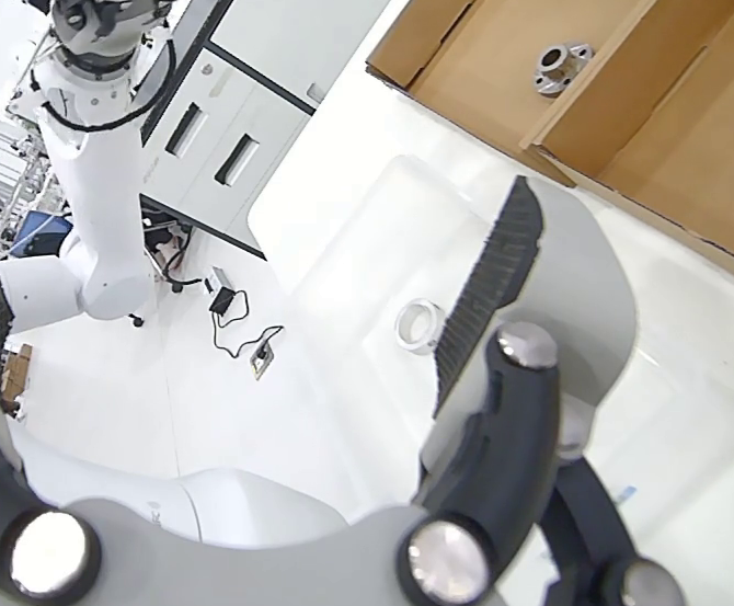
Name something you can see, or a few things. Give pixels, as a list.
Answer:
- white ring [420, 321]

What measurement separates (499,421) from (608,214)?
1.286 ft

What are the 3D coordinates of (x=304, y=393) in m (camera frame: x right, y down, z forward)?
(-0.232, 0.308, 1.808)

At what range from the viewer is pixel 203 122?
3.052ft

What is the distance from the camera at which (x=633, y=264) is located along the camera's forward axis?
40.0 cm

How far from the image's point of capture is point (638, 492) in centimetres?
36.0

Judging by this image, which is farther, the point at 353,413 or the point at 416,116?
the point at 416,116

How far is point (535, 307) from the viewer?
8.8 cm

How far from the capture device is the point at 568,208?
96 mm

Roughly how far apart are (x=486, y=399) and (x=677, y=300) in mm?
345

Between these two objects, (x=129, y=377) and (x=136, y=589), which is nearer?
(x=136, y=589)

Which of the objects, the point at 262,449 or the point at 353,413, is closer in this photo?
the point at 353,413

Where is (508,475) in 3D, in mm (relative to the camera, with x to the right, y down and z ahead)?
(16, 21, 72)

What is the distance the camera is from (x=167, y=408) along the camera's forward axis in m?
2.576

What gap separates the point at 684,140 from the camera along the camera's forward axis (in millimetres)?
402

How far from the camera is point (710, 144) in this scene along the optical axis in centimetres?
38.7

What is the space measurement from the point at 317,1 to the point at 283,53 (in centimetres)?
12.0

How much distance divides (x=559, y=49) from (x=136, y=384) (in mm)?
3005
